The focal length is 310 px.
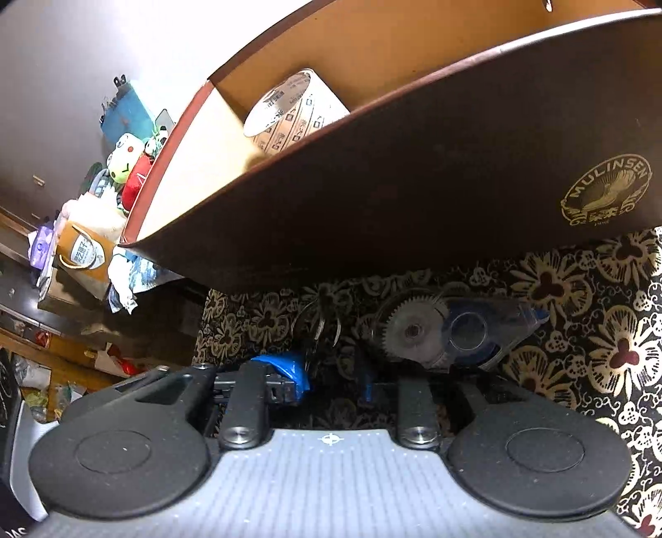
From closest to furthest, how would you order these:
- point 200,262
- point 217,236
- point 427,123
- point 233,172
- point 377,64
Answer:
point 427,123 → point 217,236 → point 200,262 → point 377,64 → point 233,172

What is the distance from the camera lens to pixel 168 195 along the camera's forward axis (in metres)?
0.216

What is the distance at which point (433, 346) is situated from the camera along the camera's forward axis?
131 millimetres

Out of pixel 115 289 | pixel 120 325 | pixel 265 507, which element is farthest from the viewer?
pixel 120 325

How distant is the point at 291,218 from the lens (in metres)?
0.107

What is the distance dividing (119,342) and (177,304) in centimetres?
30.8

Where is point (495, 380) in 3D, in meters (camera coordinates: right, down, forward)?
(0.046, 0.031, 0.075)

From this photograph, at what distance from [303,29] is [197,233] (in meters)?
0.209

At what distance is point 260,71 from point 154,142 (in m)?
0.466

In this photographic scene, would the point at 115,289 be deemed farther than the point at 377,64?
Yes

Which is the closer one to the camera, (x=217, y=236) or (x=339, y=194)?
(x=339, y=194)

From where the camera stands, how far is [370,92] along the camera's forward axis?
0.256 meters

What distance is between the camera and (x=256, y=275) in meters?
0.184

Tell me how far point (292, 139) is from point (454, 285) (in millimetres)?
162

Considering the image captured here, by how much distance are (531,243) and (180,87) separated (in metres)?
0.816

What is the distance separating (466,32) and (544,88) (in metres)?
0.213

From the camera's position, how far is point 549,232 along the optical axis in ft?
0.337

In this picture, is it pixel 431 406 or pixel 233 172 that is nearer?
pixel 431 406

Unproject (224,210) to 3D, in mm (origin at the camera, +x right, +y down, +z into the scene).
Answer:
(-37, -21, 100)

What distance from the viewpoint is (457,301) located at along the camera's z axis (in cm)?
13.5

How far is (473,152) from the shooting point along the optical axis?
0.069 m

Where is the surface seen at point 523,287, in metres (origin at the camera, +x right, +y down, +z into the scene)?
(0.088, 0.008, 0.124)

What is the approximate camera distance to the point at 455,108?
57 millimetres
